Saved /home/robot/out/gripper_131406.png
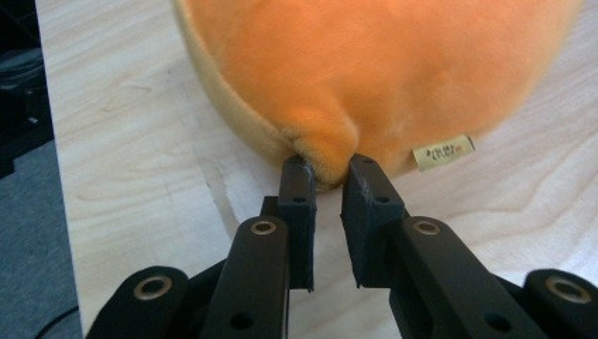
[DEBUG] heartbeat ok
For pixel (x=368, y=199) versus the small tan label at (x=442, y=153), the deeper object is the small tan label at (x=442, y=153).
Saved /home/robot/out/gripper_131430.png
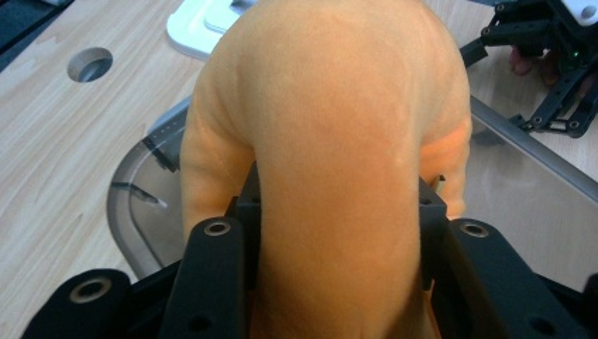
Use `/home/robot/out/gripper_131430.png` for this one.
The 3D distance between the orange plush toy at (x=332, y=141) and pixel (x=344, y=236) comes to two centimetres.
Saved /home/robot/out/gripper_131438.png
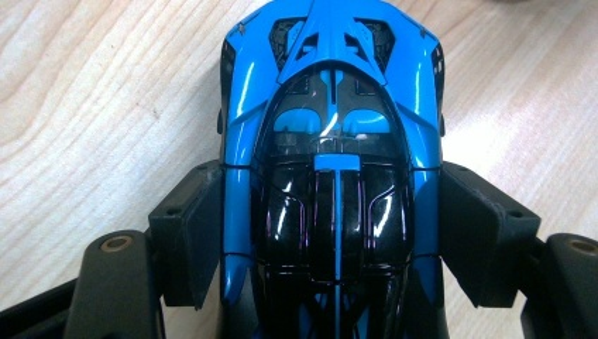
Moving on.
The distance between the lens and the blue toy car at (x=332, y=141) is eight centimetres.
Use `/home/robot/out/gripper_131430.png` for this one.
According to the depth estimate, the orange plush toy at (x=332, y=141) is seven centimetres from the camera.
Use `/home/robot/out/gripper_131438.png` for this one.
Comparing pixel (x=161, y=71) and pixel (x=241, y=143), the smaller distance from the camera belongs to pixel (x=241, y=143).
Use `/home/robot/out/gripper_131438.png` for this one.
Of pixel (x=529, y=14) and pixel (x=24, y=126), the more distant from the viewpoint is pixel (x=529, y=14).
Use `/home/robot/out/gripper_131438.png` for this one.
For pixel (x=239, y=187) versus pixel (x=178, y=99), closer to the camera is pixel (x=239, y=187).
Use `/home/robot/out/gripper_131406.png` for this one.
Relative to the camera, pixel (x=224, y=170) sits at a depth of sixteen centimetres.
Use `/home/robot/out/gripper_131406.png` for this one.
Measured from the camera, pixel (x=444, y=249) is seven centimetres away.
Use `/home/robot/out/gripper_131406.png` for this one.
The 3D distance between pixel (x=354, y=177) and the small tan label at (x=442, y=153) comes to seven centimetres.
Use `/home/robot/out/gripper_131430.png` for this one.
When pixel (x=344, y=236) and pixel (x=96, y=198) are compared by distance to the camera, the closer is pixel (x=344, y=236).
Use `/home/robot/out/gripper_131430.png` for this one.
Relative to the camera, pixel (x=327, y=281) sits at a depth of seven centimetres.
